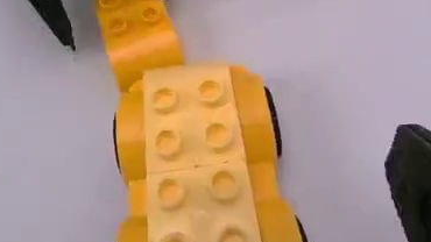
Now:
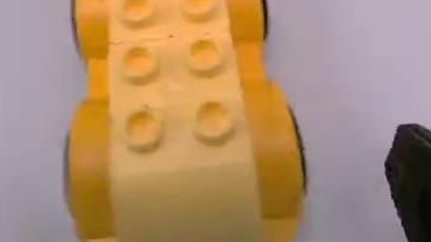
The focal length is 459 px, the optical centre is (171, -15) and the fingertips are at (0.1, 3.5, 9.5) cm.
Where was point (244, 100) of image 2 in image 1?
[259, 225]
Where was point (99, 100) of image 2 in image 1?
[140, 219]
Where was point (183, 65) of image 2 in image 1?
[207, 194]
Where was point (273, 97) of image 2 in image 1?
[285, 215]
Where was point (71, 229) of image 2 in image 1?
out of view
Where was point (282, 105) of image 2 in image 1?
[294, 223]
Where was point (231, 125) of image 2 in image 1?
out of view
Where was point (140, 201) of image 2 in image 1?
out of view
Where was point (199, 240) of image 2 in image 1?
out of view
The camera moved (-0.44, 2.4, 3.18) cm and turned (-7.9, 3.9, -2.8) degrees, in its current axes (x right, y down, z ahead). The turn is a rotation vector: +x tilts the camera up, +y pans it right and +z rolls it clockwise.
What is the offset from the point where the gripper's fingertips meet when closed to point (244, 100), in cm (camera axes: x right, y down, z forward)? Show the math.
Match in image 1: (259, 225)
Lens distortion: small
Corrected for the turn = (259, 225) rotated by (7.9, -3.9, 2.8) degrees = (213, 150)
Shift in y = 150 - 100 = 50 px
Pixels from centre = 150 - (-15) = 165 px
Depth = (focal length * move down - pixels from centre * move ahead) / shift = (459 * 2.4 - 165 * 3.18) / 50 = (1101.6 - 524.7) / 50 = 576.9 / 50 = 11.5 cm
Right of the camera = (x - centre x) * depth / focal length = (244 - 171) * 11.5 / 459 = 1.8 cm
Down from the camera = (y - centre y) * depth / focal length = (100 - (-15)) * 11.5 / 459 = 2.9 cm
Offset = (right, down, depth) - fingertips = (1.8, 2.9, 11.5) - (0.1, 3.5, 9.5) = (1.7, -0.6, 2.0) cm
If I closed now, would that point be between the fingertips? no
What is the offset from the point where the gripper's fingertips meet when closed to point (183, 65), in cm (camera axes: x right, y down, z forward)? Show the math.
Match in image 1: (207, 194)
Lens distortion: small
Corrected for the turn = (207, 194) rotated by (7.9, -3.9, 2.8) degrees = (166, 122)
Shift in y = 122 - 65 = 57 px
Pixels from centre = 122 - (-15) = 137 px
Depth = (focal length * move down - pixels from centre * move ahead) / shift = (459 * 2.4 - 137 * 3.18) / 57 = (1101.6 - 435.66) / 57 = 665.94 / 57 = 11.7 cm
Right of the camera = (x - centre x) * depth / focal length = (183 - 171) * 11.7 / 459 = 0.3 cm
Down from the camera = (y - centre y) * depth / focal length = (65 - (-15)) * 11.7 / 459 = 2.0 cm
Offset = (right, down, depth) - fingertips = (0.3, 2.0, 11.7) - (0.1, 3.5, 9.5) = (0.2, -1.5, 2.2) cm
If I closed now, would that point be between the fingertips? no
